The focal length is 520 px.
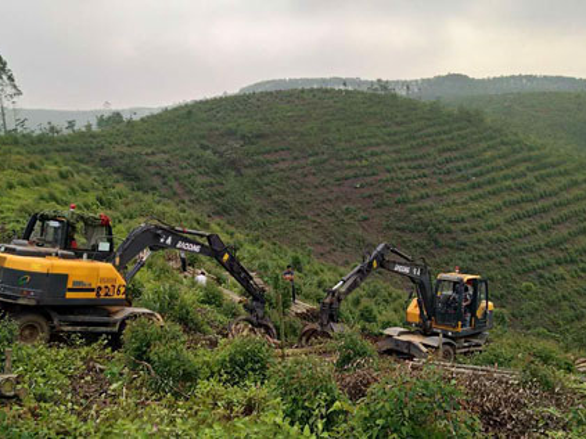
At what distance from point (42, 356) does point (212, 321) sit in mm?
6370

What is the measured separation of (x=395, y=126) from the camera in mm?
60936

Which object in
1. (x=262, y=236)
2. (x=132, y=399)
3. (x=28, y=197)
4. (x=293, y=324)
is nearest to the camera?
(x=132, y=399)

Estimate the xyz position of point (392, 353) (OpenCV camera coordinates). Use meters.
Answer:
(2.64, 3.57, 14.11)

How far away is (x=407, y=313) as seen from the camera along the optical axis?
15398mm

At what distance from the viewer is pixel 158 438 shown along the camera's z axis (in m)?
5.35

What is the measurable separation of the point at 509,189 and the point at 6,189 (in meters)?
40.2

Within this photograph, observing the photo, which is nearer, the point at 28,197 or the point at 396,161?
the point at 28,197

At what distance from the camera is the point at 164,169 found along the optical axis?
46.7 metres

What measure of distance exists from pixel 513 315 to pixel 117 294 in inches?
1043

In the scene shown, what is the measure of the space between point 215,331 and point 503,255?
29.8 meters

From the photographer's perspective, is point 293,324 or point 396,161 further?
point 396,161

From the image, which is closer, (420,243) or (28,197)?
(28,197)

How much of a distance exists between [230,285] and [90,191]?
15.3 meters

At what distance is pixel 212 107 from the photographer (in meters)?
70.1

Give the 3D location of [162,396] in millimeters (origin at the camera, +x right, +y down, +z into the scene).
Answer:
(-1997, 2718, 7926)

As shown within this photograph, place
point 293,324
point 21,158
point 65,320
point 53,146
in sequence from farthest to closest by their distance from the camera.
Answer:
point 53,146 → point 21,158 → point 293,324 → point 65,320

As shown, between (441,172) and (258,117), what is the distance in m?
24.0

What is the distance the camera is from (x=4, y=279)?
9839 mm

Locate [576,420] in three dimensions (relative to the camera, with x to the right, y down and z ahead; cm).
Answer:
(338, 240, 646)

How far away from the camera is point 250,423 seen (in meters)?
5.88

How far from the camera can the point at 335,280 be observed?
27.9 m

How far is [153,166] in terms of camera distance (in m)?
46.9
